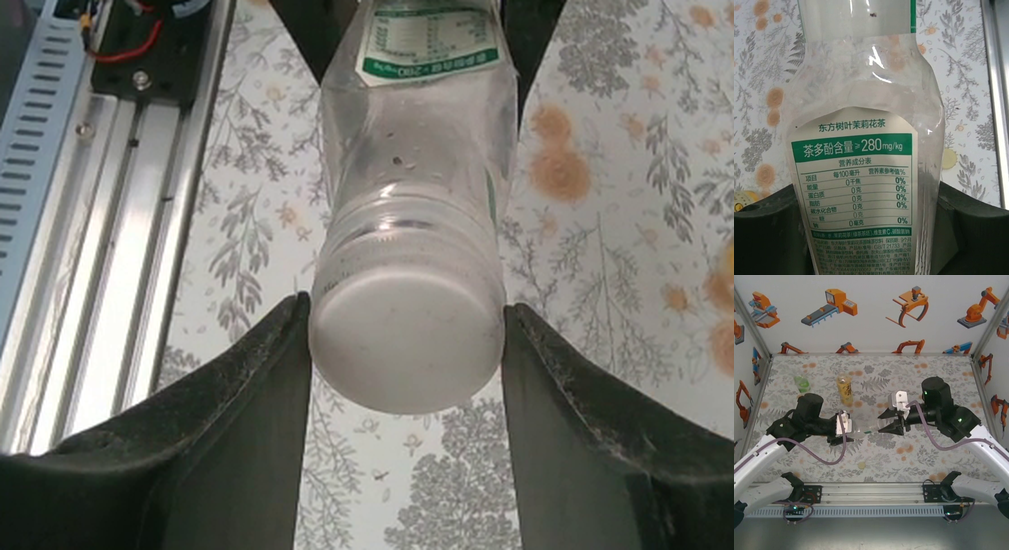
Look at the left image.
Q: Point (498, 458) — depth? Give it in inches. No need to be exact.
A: about 17 inches
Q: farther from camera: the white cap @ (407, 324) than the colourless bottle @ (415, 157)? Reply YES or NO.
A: NO
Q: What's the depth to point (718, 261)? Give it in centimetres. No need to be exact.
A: about 50 centimetres
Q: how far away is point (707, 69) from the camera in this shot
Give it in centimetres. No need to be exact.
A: about 56 centimetres
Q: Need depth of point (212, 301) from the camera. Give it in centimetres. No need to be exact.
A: about 46 centimetres
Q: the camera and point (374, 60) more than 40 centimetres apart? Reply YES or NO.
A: NO
